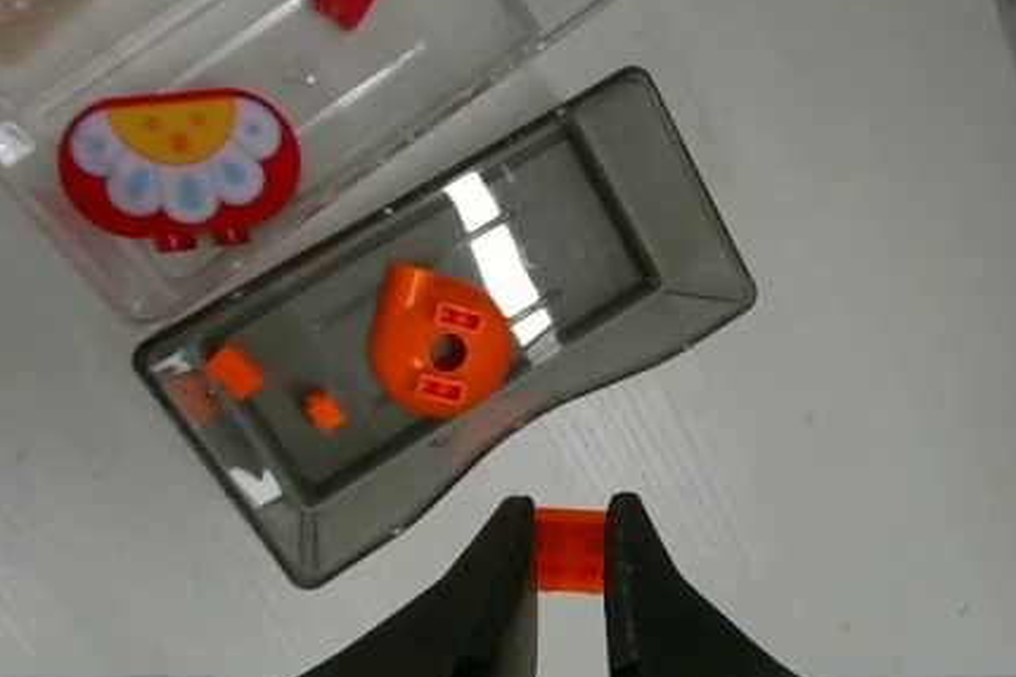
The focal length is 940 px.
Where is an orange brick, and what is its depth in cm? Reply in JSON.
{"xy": [567, 550], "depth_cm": 14.6}
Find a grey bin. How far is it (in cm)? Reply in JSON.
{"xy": [652, 131], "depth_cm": 27.6}
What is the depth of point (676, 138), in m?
0.273
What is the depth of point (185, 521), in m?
0.306
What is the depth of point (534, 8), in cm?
31.7
